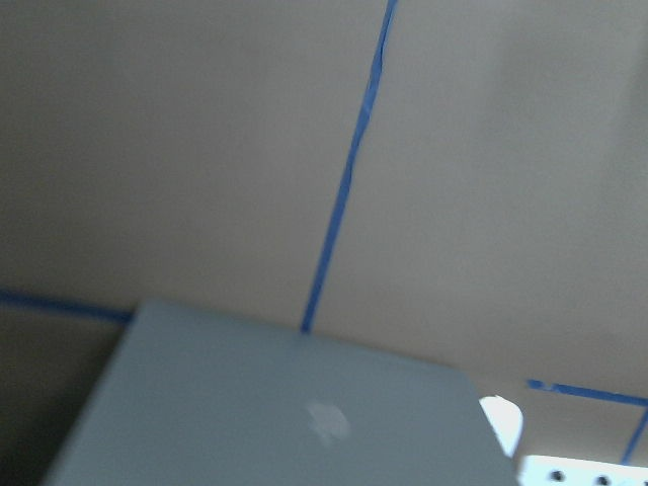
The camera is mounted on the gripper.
The surface at (68, 214) is at a depth of 36.2 centimetres.
The camera's distance to the surface at (22, 120) comes out to 34.1 centimetres.
Relative to the camera, the surface at (337, 378) sits at a depth of 37.7 centimetres.
